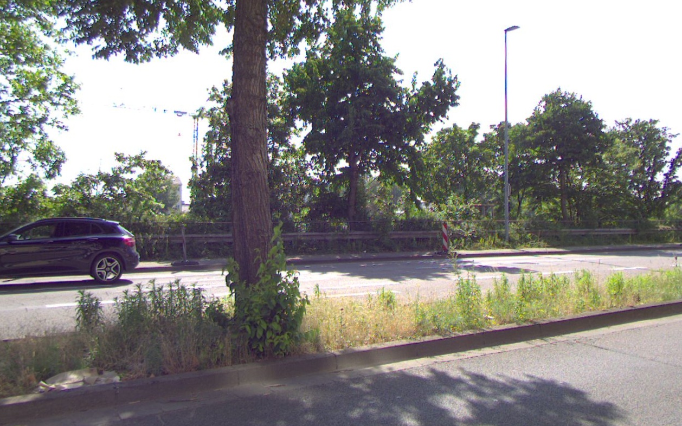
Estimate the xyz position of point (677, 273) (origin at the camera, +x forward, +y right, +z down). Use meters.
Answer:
(10.65, 6.25, 1.07)

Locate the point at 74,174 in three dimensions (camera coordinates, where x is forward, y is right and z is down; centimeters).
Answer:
(1876, -981, -136)

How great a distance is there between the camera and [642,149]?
3934 centimetres

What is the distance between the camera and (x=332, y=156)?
86.5 feet

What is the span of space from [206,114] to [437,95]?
35.6ft

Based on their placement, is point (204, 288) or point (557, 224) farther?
point (557, 224)

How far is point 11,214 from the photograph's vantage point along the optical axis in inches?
624

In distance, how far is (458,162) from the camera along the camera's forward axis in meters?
36.1

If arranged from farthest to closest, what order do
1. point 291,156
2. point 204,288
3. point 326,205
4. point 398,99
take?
1. point 291,156
2. point 326,205
3. point 398,99
4. point 204,288

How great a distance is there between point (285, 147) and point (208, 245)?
334 inches

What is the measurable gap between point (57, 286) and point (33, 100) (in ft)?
41.0

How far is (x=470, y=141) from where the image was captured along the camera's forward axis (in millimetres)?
31710

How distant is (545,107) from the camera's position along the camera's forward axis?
1211 inches

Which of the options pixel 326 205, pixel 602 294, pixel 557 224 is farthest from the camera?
pixel 557 224

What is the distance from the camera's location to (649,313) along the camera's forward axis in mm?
8029

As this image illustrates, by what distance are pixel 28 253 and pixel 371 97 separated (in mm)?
14798

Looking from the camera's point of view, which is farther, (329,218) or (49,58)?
(329,218)

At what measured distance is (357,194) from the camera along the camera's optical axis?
24477 mm

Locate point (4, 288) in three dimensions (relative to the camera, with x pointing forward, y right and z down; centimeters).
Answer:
(933, -620, 133)

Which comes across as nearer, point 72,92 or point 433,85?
point 72,92

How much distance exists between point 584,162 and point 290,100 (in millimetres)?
20123

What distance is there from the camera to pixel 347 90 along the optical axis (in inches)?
901

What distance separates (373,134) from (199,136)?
8305 millimetres
